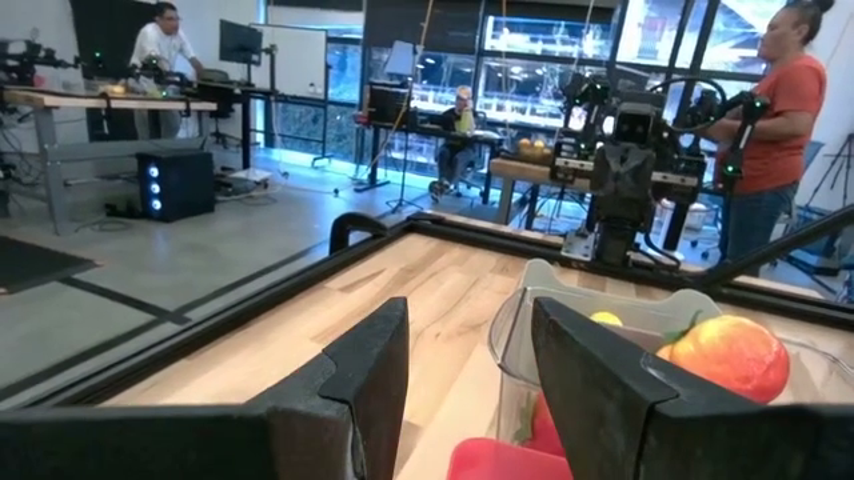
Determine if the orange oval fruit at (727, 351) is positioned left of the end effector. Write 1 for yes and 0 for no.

0

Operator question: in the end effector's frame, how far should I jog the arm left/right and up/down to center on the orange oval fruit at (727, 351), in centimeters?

Aligning the claw with the orange oval fruit at (727, 351) in gripper coordinates takes 18.3 cm to the right and 10.5 cm down.

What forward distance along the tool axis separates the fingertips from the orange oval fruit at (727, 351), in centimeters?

Along the gripper's pointing direction, the orange oval fruit at (727, 351) lies ahead of the fingertips by 14.3 cm.

